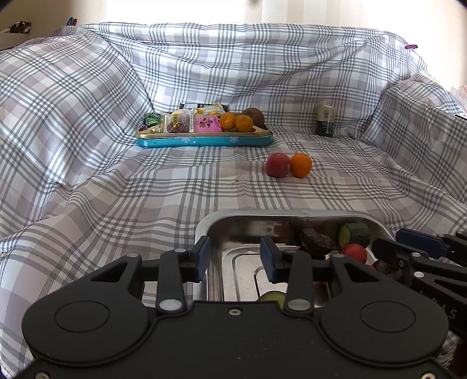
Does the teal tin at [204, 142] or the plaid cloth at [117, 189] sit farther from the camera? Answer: the teal tin
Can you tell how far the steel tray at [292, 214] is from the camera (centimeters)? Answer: ~24.5 cm
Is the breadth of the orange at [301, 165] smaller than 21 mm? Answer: no
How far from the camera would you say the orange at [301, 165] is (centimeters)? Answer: ~34.2 cm
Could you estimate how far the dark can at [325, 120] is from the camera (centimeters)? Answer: ~56.3 cm
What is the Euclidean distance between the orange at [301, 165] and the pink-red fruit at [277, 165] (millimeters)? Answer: ~41 mm
